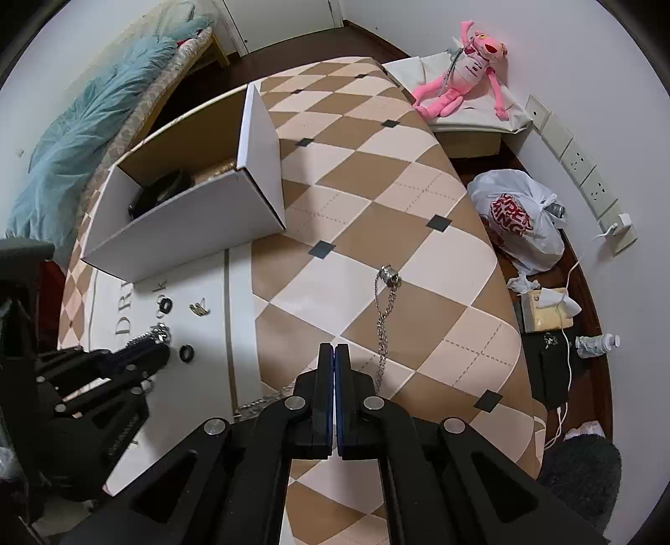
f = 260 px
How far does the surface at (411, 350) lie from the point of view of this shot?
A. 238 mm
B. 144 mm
B

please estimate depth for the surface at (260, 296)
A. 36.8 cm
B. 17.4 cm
B

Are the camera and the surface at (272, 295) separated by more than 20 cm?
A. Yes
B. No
B

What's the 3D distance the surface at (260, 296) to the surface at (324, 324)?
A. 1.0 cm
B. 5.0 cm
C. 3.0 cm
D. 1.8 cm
B

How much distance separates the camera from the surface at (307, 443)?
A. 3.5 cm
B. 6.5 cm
B

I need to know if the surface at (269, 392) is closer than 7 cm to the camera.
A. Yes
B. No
B

